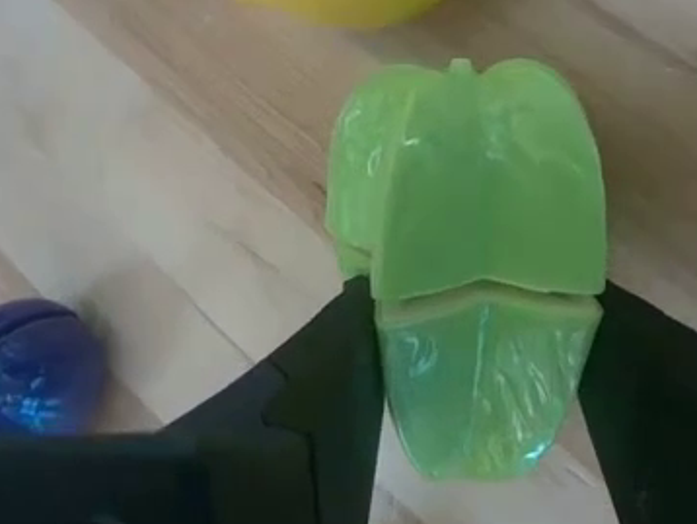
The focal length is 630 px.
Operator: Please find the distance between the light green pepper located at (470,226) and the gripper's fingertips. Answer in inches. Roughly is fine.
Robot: I'd put it at 1 in.
